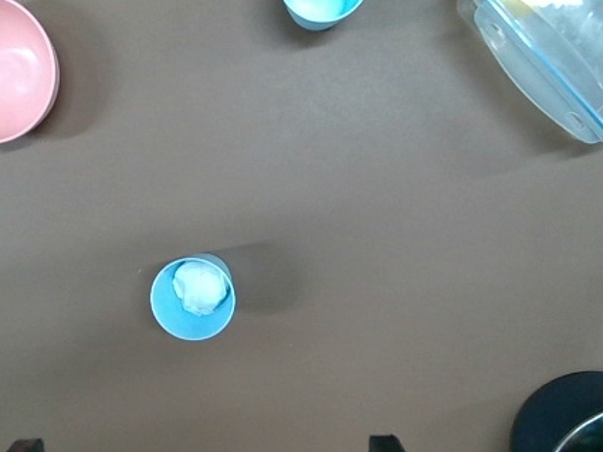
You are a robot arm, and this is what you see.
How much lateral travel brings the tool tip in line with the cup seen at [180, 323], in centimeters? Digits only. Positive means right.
-5.0
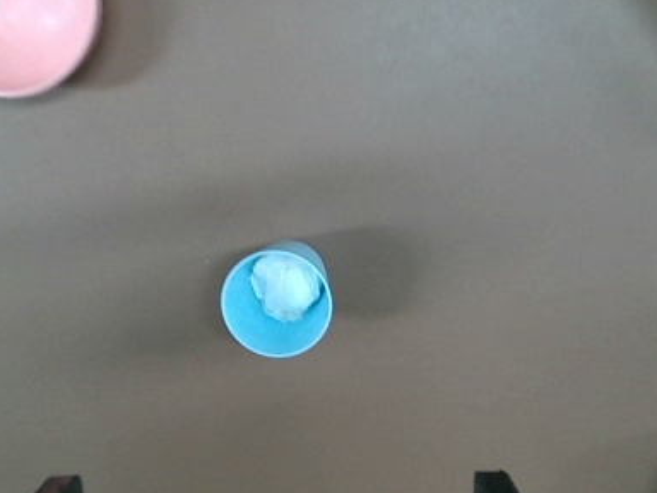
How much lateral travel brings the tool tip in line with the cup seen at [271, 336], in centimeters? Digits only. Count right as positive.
-2.7
